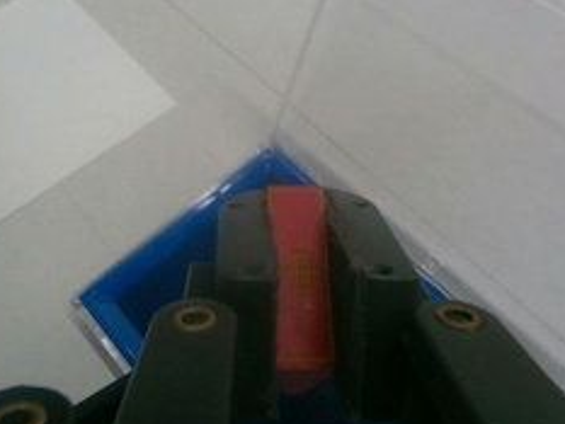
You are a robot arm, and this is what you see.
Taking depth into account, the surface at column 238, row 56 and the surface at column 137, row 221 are 8.7 centimetres apart.
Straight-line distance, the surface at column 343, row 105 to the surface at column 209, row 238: 8.4 centimetres.
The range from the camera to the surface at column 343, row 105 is 21.5 centimetres.
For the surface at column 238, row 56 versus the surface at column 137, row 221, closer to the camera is the surface at column 137, row 221.
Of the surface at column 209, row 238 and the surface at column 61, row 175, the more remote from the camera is the surface at column 61, row 175.
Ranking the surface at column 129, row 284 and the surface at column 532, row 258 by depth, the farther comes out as the surface at column 532, row 258.
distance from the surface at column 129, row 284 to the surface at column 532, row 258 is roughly 13.5 centimetres
